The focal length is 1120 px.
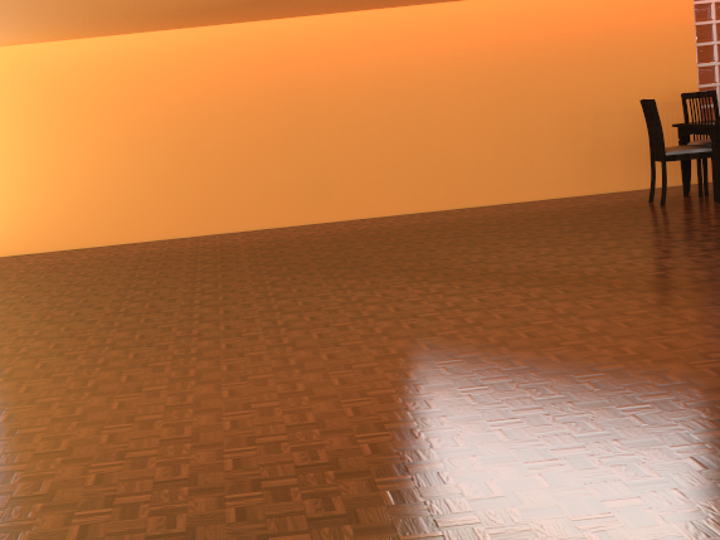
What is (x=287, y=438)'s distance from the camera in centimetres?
362

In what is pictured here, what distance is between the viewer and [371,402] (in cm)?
396

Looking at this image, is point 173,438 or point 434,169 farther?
point 434,169

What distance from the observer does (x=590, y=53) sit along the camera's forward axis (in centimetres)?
960

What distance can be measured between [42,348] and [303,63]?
4605 mm

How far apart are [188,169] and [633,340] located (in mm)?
5485

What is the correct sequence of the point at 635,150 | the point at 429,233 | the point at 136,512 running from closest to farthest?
the point at 136,512, the point at 429,233, the point at 635,150

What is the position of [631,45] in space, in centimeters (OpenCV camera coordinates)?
(229, -190, 964)

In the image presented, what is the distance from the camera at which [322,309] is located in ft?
18.8

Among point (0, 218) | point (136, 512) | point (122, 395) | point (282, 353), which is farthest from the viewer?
point (0, 218)

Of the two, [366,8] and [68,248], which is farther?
[68,248]

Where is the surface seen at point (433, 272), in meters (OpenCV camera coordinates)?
(0.42, 0.01, 6.54)

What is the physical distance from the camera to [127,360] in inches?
194

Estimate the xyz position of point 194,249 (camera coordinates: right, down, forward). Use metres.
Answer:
(-1.27, -0.15, 8.51)

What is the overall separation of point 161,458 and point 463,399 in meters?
1.07

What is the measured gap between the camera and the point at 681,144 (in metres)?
8.95

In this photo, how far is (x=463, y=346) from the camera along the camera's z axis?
4.67 metres

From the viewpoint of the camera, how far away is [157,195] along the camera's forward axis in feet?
30.5

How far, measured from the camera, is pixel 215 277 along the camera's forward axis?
706 cm

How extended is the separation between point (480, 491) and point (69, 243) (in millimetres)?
6848

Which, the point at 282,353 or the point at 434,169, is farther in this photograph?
the point at 434,169

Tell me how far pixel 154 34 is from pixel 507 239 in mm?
3543

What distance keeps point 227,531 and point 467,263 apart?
4.06m
